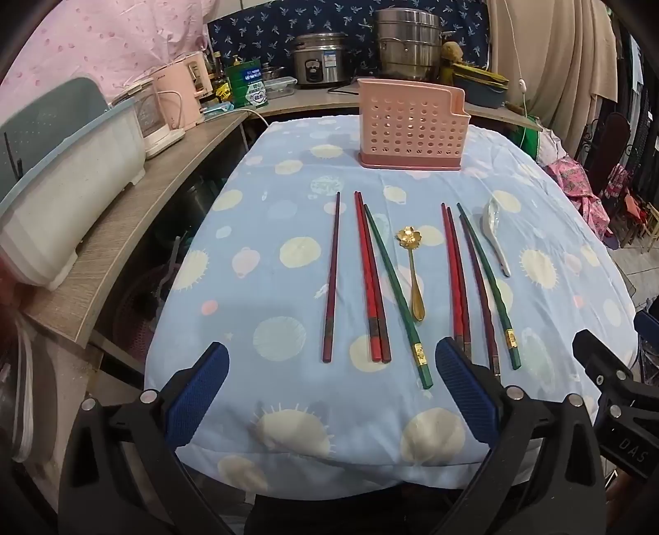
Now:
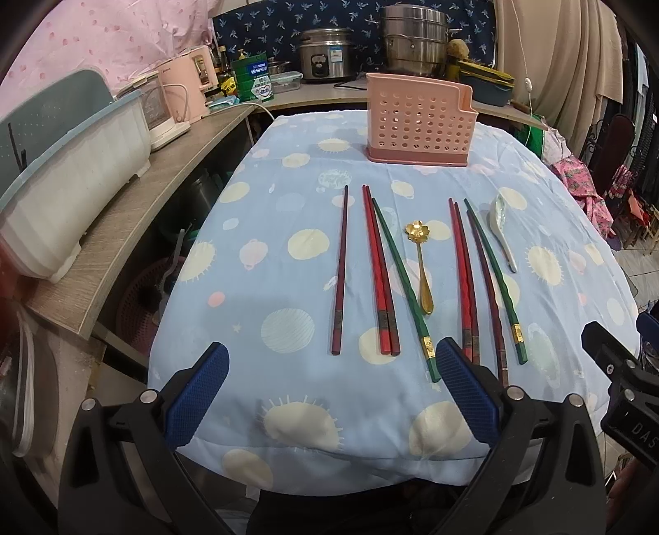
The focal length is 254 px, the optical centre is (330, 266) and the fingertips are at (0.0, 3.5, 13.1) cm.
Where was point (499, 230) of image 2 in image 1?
[492, 234]
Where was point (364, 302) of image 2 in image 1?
[355, 309]
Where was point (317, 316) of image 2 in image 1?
[308, 324]
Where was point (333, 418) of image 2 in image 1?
[324, 426]
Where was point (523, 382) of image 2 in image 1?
[520, 384]
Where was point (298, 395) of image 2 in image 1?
[290, 403]
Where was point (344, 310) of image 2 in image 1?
[335, 318]
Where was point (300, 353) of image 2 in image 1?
[291, 361]
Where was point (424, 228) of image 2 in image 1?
[416, 234]
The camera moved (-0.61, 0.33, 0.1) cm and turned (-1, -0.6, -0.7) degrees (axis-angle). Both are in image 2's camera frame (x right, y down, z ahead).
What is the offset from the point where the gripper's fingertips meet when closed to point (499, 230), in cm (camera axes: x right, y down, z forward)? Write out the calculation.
Same point in image 1: (492, 234)
Lens distortion: too large to triangulate
Estimated depth ≈ 26.8 cm
Right of the camera ≈ 21.6 cm
Down from the camera ≈ -4.6 cm
From the fingertips = (right, down, depth) - fingertips = (21.6, -4.6, 26.8) - (0.0, 3.5, 13.1) = (21.6, -8.1, 13.7) cm
Would the fingertips close on that exact spot? no
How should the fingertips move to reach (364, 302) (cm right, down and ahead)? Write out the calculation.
Same point in image 1: (355, 309)
Lens distortion: small
Without the rotation = (355, 309) rotated by (1, 0.6, 0.7) degrees = (357, 305)
Shift in x = 357 - 364 = -7 px, too small to triangulate
Estimated depth ≈ 23.2 cm
Right of the camera = (x - centre x) · depth / focal length = (364 - 330) · 23.2 / 254 = 3.1 cm
Down from the camera = (y - centre y) · depth / focal length = (302 - 266) · 23.2 / 254 = 3.3 cm
From the fingertips = (right, down, depth) - fingertips = (3.1, 3.3, 23.2) - (0.0, 3.5, 13.1) = (3.1, -0.2, 10.1) cm
Would the fingertips close on that exact spot? no
